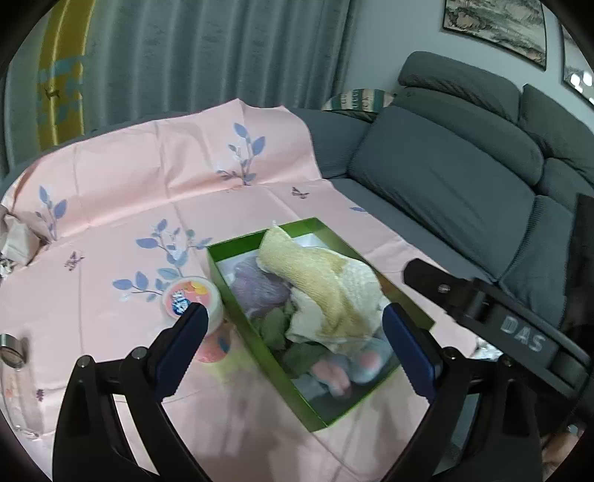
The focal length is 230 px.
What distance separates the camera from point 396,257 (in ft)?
1.588

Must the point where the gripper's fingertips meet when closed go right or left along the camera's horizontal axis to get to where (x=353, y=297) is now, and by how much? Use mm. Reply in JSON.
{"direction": "right", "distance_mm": 56}

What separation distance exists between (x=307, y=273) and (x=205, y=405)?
20.2cm

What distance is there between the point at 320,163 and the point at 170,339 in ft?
2.535

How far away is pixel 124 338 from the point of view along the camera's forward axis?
23.3 cm

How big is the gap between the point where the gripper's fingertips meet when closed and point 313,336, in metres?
0.095

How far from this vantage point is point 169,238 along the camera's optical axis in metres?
0.405

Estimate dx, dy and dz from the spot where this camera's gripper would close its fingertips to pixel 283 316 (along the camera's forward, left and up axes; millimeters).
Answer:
(102, 14, -44)

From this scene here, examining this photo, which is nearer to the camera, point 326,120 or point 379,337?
point 379,337

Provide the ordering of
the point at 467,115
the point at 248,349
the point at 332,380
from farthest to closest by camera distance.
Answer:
1. the point at 467,115
2. the point at 248,349
3. the point at 332,380

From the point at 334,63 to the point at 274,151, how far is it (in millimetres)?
942

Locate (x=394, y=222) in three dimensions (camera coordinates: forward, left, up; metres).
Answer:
(0.632, -0.289, 0.060)

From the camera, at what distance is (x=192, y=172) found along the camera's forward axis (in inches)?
21.03

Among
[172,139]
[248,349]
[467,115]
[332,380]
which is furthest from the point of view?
[467,115]

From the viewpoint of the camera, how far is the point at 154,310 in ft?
0.930

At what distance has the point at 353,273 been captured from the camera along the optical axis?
0.236 metres

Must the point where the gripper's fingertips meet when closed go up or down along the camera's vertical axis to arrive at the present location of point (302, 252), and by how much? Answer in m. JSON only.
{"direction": "up", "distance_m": 0.023}

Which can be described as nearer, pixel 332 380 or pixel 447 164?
pixel 332 380

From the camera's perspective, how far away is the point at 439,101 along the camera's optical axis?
635mm

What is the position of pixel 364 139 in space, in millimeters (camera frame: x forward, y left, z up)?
(806, -263, 407)

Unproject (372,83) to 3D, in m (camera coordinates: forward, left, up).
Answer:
(1.039, -0.442, 0.928)

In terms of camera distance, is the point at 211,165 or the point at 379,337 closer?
the point at 379,337

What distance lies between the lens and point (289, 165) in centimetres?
67.8

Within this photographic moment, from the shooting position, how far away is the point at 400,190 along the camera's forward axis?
26.47 inches

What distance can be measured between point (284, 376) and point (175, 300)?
0.126 meters

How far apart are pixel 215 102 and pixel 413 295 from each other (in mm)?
1052

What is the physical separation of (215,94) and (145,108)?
1.066 ft
